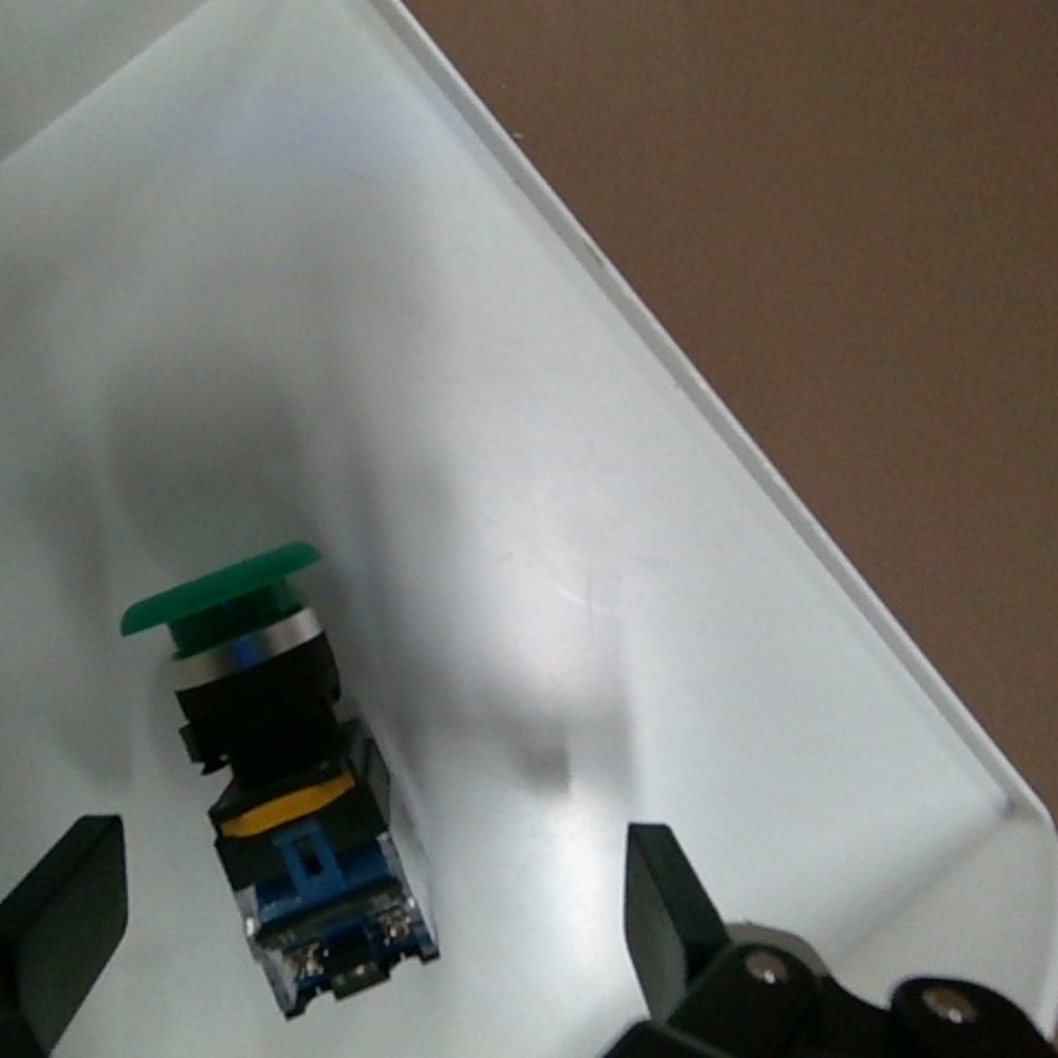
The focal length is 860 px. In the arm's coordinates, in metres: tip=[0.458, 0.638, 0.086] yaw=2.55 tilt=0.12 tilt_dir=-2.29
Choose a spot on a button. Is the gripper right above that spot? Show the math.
Button: at (267, 748)
Going straight down, the gripper lands at: (383, 842)
Gap right in the image ≈ -0.019 m
Gap up in the image ≈ 0.022 m
Image right, in the arm's axes = (cos(yaw), sin(yaw)) = (cos(2.55), sin(2.55)) = (-0.830, 0.558)
Image up, in the arm's axes = (-sin(yaw), cos(yaw)) = (-0.558, -0.830)
Move = gap right * image right + gap up * image up = -0.019 * (-0.830, 0.558) + 0.022 * (-0.558, -0.830) = (0.003, -0.029) m
New position = tip + move = (0.458, 0.638) + (0.003, -0.029) = (0.461, 0.609) m
Length of the move = sqrt(0.003^2 + (-0.029)^2) = 0.029 m
Lined up (within 0.02 m)? 0.029 >= 0.02, so no
